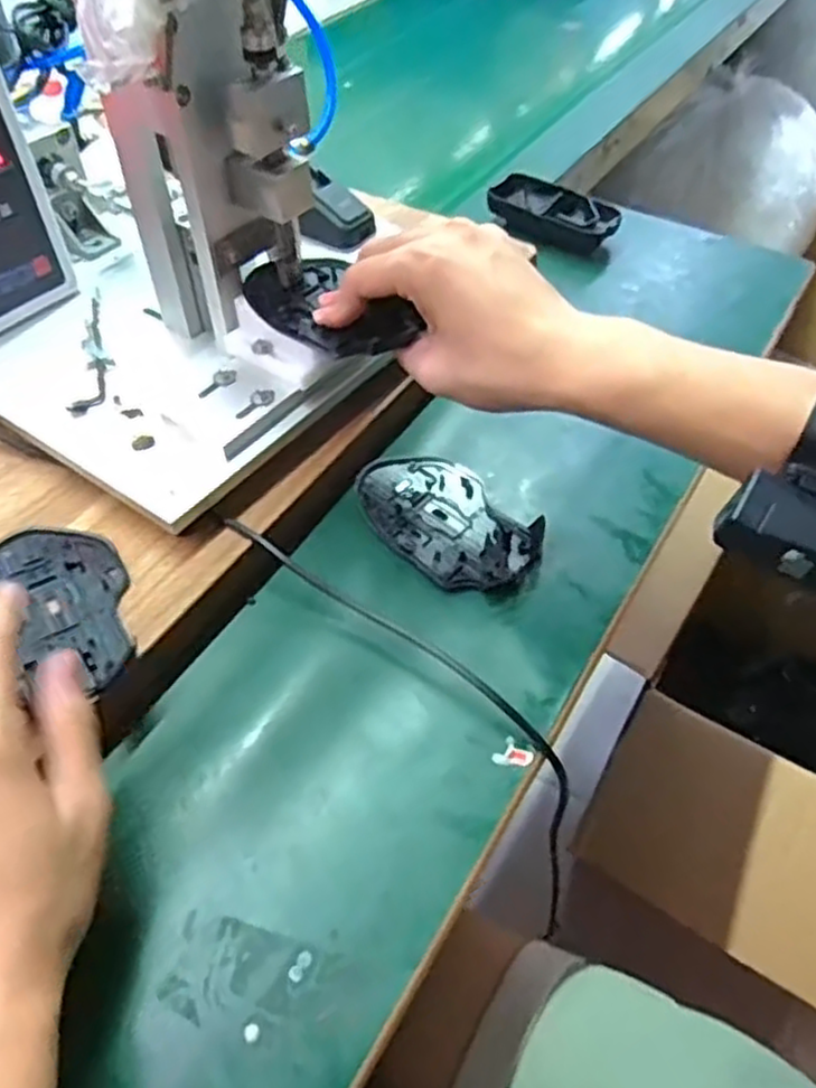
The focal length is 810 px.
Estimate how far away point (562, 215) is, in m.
0.664
